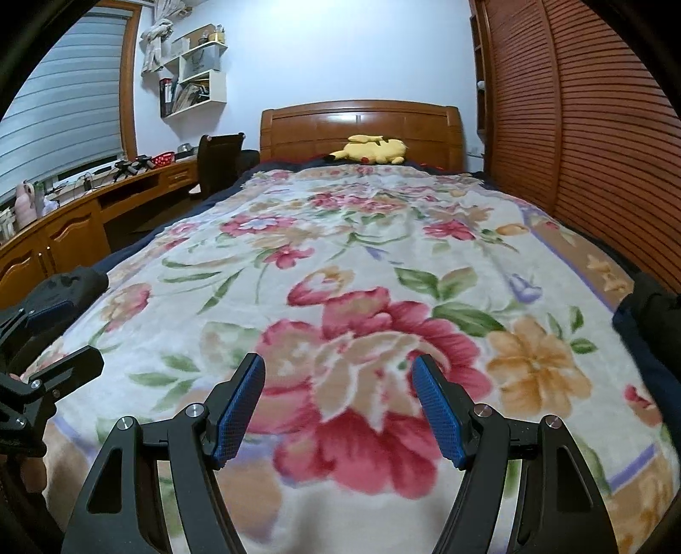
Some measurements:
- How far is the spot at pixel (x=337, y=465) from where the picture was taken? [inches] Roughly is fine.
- ~6 inches.
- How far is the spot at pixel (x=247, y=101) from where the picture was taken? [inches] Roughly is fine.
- ~60 inches.
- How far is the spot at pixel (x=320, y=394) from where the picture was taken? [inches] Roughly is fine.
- ~9 inches.
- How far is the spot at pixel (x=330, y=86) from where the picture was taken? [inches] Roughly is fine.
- ~56 inches.
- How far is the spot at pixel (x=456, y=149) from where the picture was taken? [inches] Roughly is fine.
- ~58 inches.
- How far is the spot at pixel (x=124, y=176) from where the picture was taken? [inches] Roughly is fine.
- ~44 inches.
